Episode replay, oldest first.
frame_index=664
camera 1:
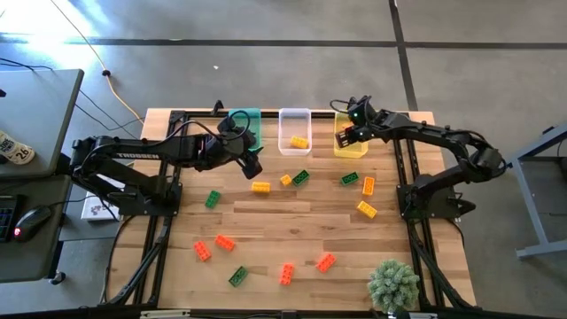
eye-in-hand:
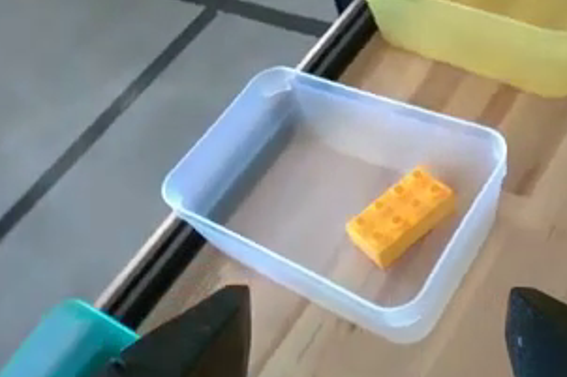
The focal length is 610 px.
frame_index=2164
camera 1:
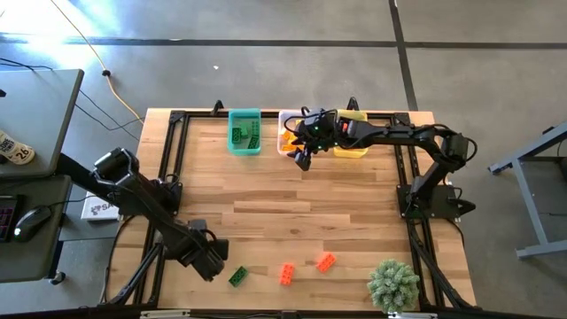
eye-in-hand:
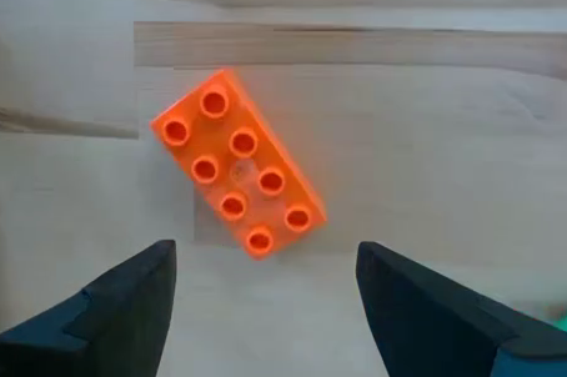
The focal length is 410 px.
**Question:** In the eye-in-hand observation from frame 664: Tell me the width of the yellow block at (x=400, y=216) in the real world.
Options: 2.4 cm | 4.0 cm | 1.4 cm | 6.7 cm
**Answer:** 4.0 cm

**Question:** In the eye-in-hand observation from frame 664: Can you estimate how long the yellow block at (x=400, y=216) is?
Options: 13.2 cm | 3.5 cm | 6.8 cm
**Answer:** 6.8 cm

